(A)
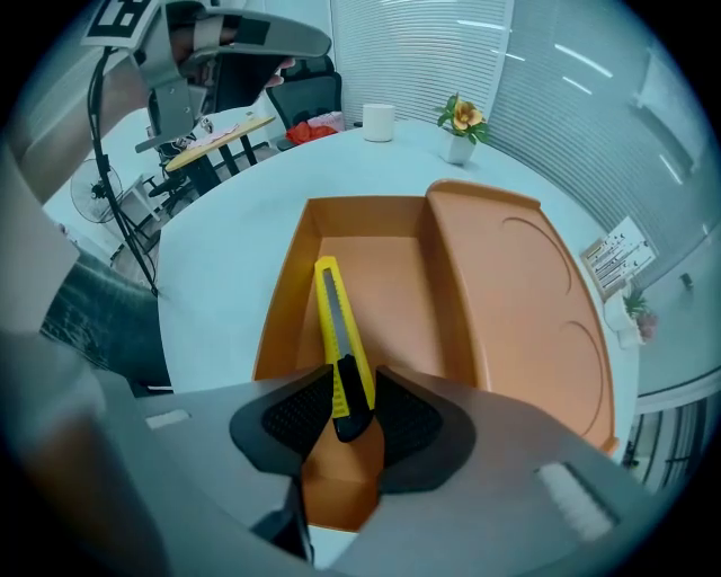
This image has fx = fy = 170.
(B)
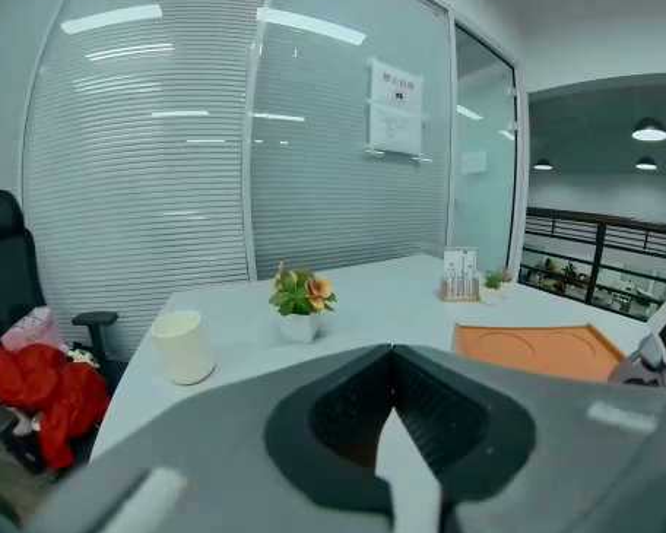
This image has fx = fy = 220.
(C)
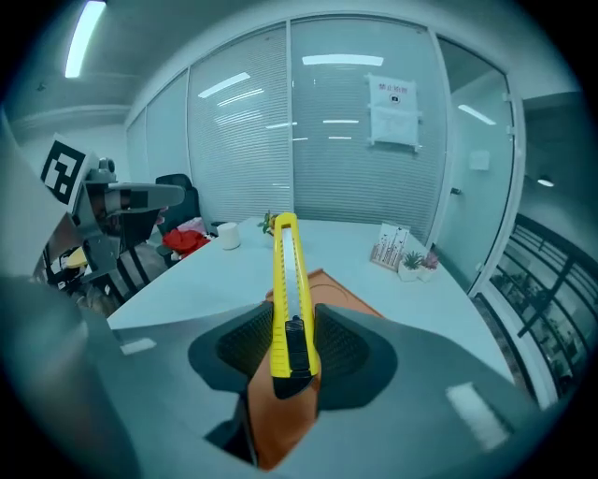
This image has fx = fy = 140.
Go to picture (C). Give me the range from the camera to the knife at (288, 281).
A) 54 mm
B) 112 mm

B)

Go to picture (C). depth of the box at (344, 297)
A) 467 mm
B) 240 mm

B)

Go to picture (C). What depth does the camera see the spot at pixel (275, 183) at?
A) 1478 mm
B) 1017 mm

B)

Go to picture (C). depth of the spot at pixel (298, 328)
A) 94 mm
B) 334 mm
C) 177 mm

A)

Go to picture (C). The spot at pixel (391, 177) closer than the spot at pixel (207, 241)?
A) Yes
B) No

A)

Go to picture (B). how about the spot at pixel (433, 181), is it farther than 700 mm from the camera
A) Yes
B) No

A)

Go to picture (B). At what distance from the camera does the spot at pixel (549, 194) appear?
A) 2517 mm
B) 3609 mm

B)

